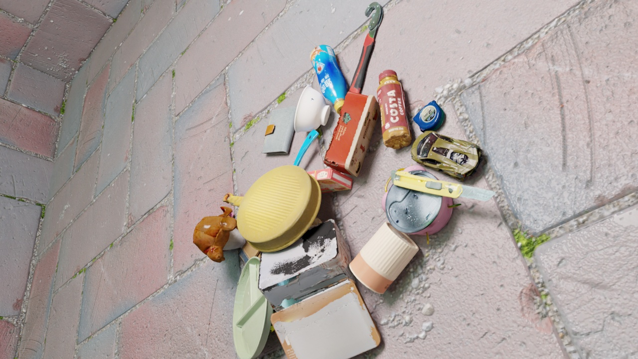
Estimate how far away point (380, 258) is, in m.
0.811
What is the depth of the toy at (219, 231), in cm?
118.0
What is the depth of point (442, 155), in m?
0.824
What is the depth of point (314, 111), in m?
1.081
